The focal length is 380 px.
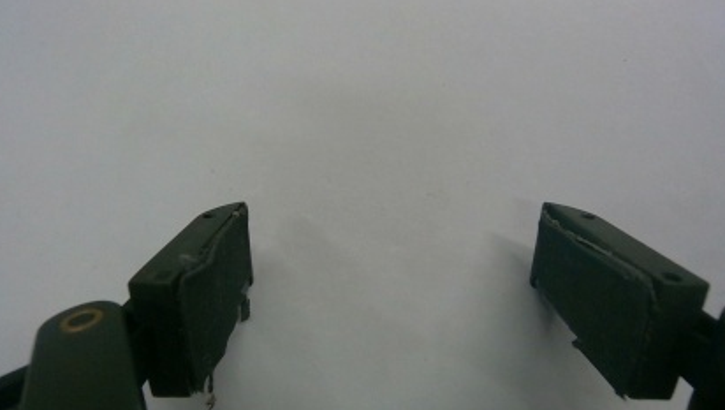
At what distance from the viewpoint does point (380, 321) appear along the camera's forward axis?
113 millimetres

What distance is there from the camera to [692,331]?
6.1 cm

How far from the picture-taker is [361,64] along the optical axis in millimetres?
163

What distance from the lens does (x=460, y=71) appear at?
16.5 centimetres

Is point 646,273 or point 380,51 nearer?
point 646,273

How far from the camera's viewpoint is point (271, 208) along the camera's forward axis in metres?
0.129

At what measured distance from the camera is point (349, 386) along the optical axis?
0.342 ft

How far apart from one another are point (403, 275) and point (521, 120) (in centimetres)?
8.3

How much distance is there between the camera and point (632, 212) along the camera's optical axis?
0.445 feet

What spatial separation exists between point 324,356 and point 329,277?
0.023 metres

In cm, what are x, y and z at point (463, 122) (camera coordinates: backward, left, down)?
(-15.1, -4.0, -3.3)

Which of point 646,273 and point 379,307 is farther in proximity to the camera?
point 379,307

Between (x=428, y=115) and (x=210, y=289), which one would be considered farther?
(x=428, y=115)

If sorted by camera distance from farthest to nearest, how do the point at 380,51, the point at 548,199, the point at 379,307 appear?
1. the point at 380,51
2. the point at 548,199
3. the point at 379,307

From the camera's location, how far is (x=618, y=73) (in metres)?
0.170

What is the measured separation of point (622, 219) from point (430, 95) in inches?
3.30

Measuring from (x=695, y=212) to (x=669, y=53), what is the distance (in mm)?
87

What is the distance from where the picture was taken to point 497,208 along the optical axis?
13.4cm

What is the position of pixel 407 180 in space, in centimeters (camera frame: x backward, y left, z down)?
(-13.7, -1.6, -0.9)

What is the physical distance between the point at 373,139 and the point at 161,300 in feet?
0.327

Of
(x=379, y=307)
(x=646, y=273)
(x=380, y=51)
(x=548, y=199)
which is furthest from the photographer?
(x=380, y=51)

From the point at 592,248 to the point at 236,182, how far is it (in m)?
0.108

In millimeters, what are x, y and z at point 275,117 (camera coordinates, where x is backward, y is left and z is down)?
(-148, 34, -34)
